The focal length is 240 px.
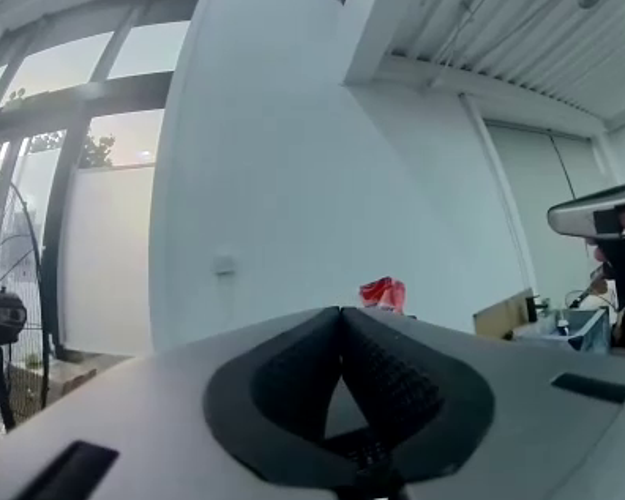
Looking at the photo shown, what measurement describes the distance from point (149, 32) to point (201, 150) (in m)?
2.027

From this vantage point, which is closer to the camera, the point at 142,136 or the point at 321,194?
the point at 321,194

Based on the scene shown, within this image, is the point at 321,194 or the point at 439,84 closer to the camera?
the point at 321,194

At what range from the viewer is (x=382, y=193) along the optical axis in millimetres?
1398

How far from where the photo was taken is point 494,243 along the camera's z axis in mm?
1523

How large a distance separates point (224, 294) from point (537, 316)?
2.095m

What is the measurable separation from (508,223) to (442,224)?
0.748m

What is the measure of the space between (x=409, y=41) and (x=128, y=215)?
2521 millimetres

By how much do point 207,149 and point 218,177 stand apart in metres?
0.201

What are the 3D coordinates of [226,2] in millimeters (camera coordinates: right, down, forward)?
(-893, -2215, 1416)

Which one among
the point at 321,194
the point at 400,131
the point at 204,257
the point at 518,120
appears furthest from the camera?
the point at 518,120

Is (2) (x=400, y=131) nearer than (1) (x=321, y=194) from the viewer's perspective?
No

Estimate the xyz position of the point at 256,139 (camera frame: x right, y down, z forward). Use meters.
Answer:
(-0.349, -0.646, 1.308)

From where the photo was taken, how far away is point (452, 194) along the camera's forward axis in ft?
4.924

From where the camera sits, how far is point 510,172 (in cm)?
184.5

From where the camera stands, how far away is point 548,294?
5.644 feet

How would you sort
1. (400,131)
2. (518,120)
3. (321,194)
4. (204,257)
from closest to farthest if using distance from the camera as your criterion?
(204,257)
(321,194)
(400,131)
(518,120)

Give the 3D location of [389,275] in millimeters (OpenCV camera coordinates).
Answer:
(430, 154, 1336)

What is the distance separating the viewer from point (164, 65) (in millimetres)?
1596

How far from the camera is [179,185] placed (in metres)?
1.213

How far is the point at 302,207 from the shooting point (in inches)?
51.31

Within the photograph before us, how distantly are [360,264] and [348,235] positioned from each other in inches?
6.79

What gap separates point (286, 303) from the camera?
123.2cm
